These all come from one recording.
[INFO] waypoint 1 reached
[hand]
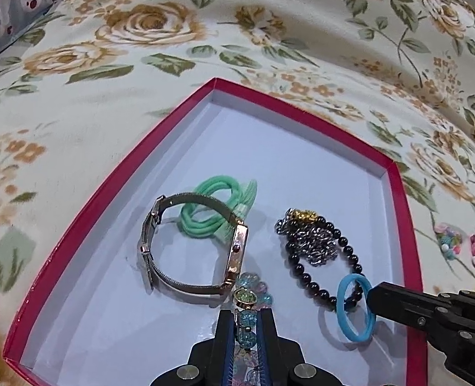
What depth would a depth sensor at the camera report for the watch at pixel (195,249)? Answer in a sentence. The camera sees the watch at pixel (195,249) at a depth of 164 mm.
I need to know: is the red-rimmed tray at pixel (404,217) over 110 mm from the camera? Yep.
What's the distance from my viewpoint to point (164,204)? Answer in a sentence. The distance between the lens and point (164,204) is 163 mm.
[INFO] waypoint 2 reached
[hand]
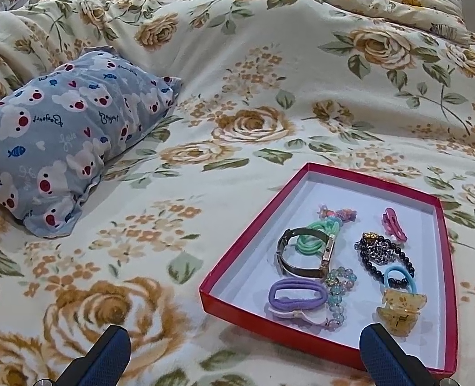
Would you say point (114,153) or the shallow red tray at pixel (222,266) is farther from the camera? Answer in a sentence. Out of point (114,153) and the shallow red tray at pixel (222,266), the one further from the camera is point (114,153).
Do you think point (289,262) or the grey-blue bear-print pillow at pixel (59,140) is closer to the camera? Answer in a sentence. Of point (289,262) and the grey-blue bear-print pillow at pixel (59,140), nearest the camera position is point (289,262).
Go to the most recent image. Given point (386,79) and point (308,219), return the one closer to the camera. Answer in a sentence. Between point (386,79) and point (308,219), the one more in the foreground is point (308,219).
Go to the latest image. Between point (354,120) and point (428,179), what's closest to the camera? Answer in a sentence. Point (354,120) and point (428,179) differ in depth, and the closer of them is point (428,179).
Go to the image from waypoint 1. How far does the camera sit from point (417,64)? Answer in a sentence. From where the picture was taken, point (417,64) is about 488 mm away.
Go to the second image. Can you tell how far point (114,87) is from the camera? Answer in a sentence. The distance from the camera to point (114,87) is 558 mm.
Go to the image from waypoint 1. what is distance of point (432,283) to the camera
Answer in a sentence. Relative to the camera, point (432,283) sits at a depth of 204 mm.
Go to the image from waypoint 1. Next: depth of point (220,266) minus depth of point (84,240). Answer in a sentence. The distance from the camera to point (220,266) exceeds that to point (84,240) by 25 mm.
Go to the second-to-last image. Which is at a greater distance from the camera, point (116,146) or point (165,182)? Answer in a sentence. Comparing point (116,146) with point (165,182), the object at greater depth is point (116,146).
